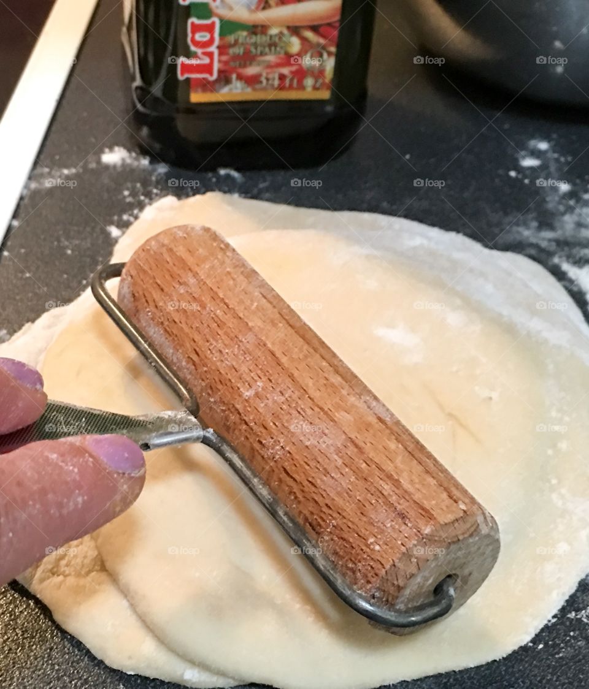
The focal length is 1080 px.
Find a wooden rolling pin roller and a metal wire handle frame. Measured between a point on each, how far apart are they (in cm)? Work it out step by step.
Wooden rolling pin roller: pixel (308, 426), depth ≈ 23.1 cm
Metal wire handle frame: pixel (262, 489), depth ≈ 23.2 cm
Gap in the image plane ≈ 1.7 cm
Depth gap = 23.2 - 23.1 = 0.1 cm
Straight-line distance = √(gap in the image plane² + depth gap²) = √(1.7² + 0.1²) = 1.7 cm
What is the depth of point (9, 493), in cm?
19.1
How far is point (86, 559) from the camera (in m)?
0.245
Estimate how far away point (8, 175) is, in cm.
32.9
